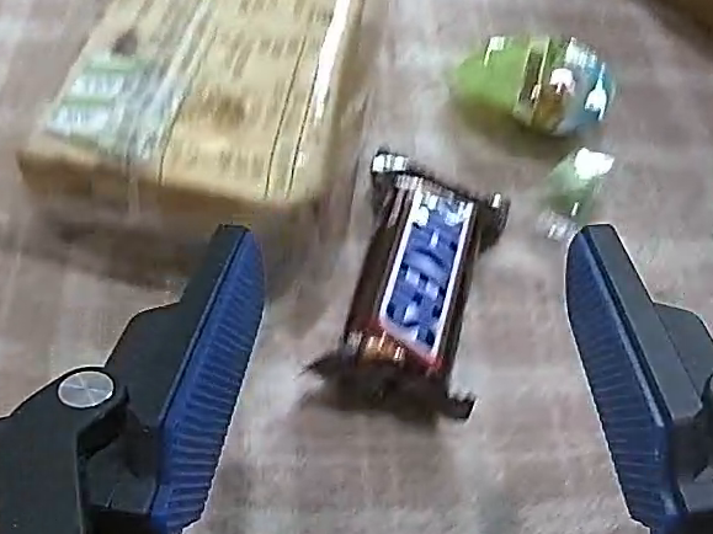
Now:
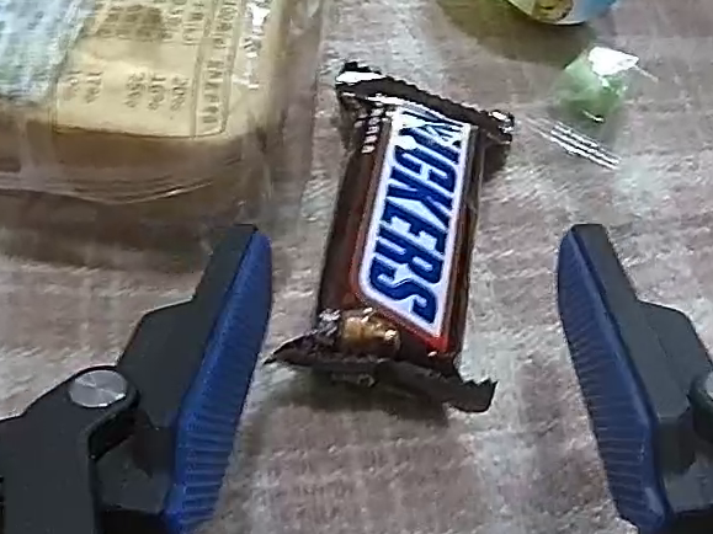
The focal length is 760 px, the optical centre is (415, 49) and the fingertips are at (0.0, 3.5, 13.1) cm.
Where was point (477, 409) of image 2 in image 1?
[460, 417]
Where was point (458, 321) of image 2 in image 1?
[450, 353]
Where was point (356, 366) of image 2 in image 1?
[372, 377]
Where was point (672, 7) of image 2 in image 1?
[652, 121]
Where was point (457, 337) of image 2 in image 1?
[448, 365]
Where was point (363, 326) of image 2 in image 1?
[379, 348]
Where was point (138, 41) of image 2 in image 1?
[227, 124]
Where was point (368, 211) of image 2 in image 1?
[389, 264]
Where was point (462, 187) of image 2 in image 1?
[462, 253]
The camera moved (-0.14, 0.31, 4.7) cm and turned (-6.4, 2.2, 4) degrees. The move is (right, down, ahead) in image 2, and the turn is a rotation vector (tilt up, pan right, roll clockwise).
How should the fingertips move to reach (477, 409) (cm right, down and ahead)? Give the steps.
In image 1: (460, 417)
Lens distortion: too large to triangulate
Depth by eye ≈ 12.5 cm
Right of the camera ≈ 1.1 cm
Down from the camera ≈ 6.5 cm
Offset = (right, down, depth) − fingertips = (1.1, 6.5, 12.5) − (0.0, 3.5, 13.1) = (1.1, 3.0, -0.6) cm
If I closed now, would that point be between the fingertips? no
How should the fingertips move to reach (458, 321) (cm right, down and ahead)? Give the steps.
In image 1: (450, 353)
Lens distortion: too large to triangulate
Depth by eye ≈ 12.7 cm
Right of the camera ≈ 0.8 cm
Down from the camera ≈ 4.8 cm
Offset = (right, down, depth) − fingertips = (0.8, 4.8, 12.7) − (0.0, 3.5, 13.1) = (0.8, 1.3, -0.4) cm
If I closed now, would that point be between the fingertips? maybe
